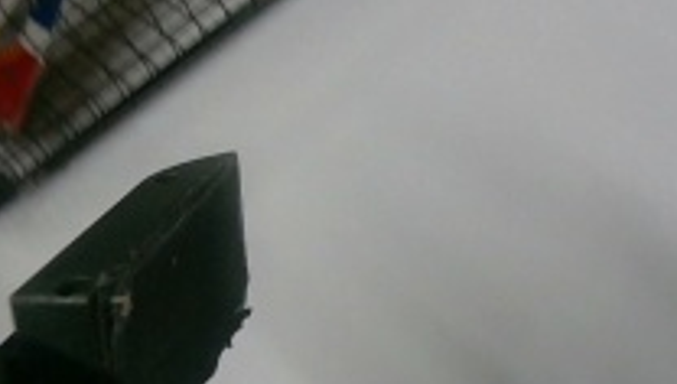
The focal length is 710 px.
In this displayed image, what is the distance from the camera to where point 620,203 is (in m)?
0.212

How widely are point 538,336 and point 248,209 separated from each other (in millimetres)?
108

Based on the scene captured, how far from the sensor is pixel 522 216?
8.65 inches

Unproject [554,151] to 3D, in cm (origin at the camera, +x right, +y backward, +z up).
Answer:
(7.3, -22.9, 1.4)

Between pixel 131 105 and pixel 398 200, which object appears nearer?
pixel 398 200

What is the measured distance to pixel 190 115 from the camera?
28.4cm

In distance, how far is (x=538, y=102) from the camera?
242 millimetres

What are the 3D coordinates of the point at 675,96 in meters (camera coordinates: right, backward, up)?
(0.115, -0.227, 0.033)

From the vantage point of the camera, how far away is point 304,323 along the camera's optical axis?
22.0cm

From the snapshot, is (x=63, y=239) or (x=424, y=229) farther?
(x=63, y=239)

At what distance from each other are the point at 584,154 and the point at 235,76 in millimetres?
141

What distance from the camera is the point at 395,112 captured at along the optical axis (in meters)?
0.257

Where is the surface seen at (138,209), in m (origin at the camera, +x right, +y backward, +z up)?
(-0.022, -0.082, -0.002)

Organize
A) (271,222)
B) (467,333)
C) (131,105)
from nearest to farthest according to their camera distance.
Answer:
(467,333), (271,222), (131,105)

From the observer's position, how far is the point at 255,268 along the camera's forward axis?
0.237m

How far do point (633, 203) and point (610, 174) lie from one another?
1.3 cm

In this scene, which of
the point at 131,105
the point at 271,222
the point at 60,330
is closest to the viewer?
the point at 60,330

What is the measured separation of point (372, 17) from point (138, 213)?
0.727 feet

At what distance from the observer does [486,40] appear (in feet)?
0.868

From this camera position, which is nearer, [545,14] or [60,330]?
[60,330]

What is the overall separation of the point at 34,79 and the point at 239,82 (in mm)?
72

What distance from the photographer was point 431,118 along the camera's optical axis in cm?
25.1

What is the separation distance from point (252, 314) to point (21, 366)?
6.27 inches
